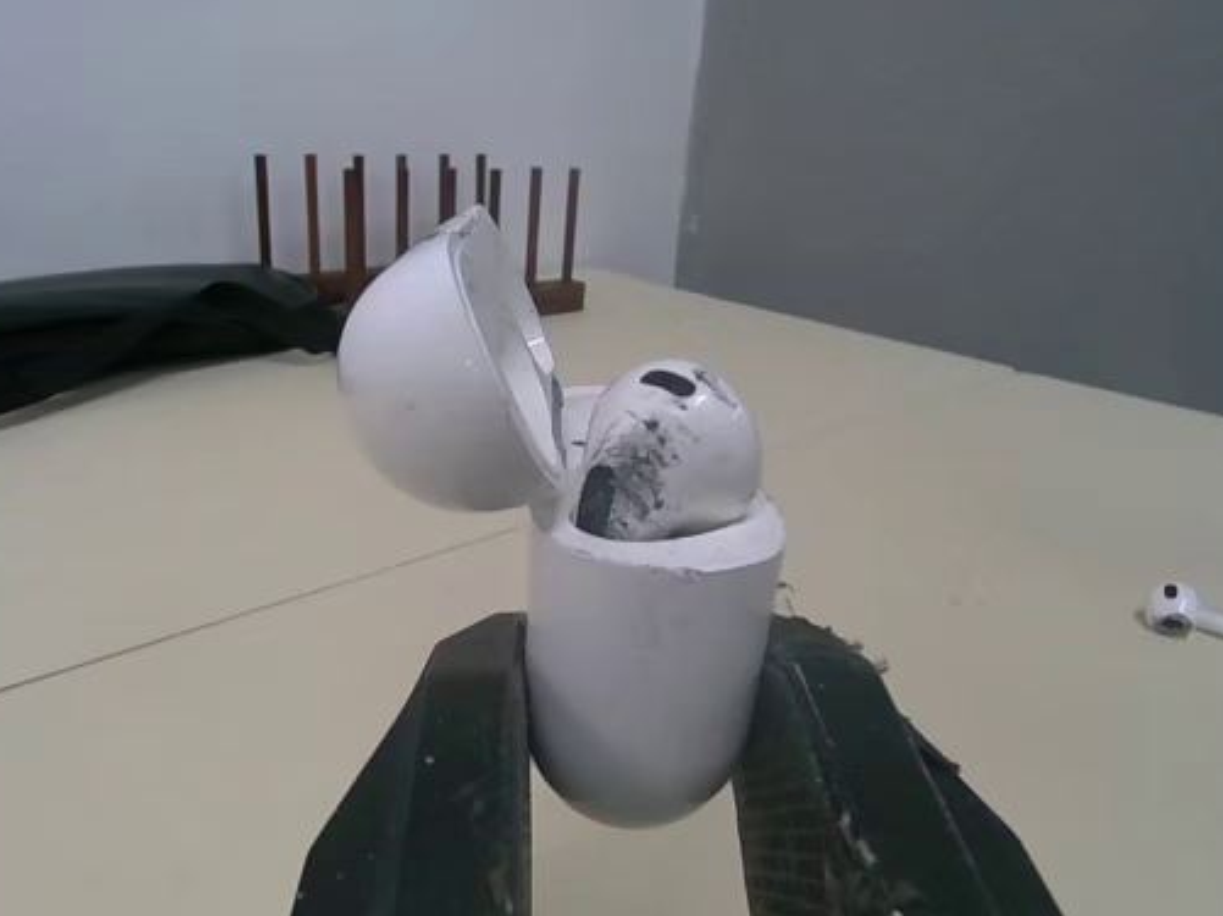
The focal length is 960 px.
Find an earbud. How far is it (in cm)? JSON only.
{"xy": [674, 450], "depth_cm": 7.3}
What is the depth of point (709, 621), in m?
0.074
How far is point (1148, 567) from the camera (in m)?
0.343
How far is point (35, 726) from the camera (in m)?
0.230
